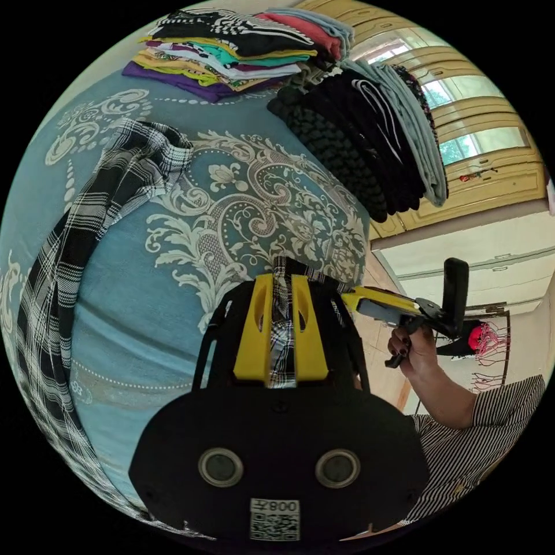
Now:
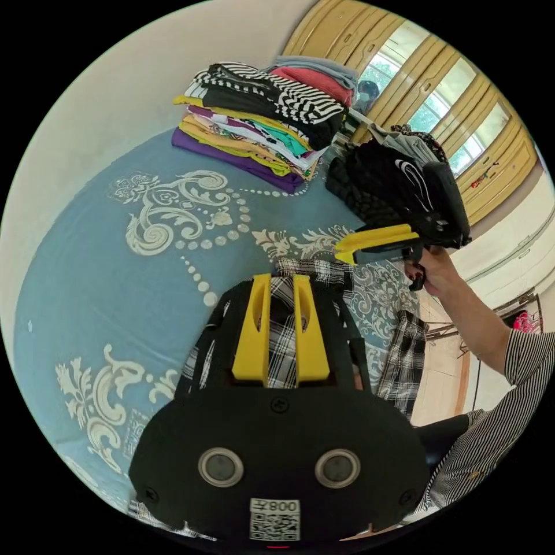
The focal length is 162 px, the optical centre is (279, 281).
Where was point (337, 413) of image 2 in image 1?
on the gripper
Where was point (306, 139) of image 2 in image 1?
moved
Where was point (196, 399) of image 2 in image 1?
on the gripper
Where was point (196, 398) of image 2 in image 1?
on the gripper
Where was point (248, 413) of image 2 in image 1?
on the gripper
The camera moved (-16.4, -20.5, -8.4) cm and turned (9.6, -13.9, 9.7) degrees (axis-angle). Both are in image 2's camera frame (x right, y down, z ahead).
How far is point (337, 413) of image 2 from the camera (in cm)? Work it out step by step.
Same point in image 1: it moves with the camera, so can't triangulate
Estimated depth ≈ 4.3 cm
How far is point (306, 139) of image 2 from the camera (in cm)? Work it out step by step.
Same point in image 1: it moved, so can't triangulate
Estimated depth ≈ 28.8 cm
